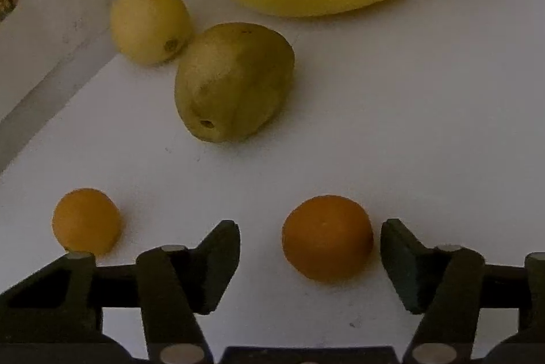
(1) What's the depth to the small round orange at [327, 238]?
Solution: That's 0.148 metres.
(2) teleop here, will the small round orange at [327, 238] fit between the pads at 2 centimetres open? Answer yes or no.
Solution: no
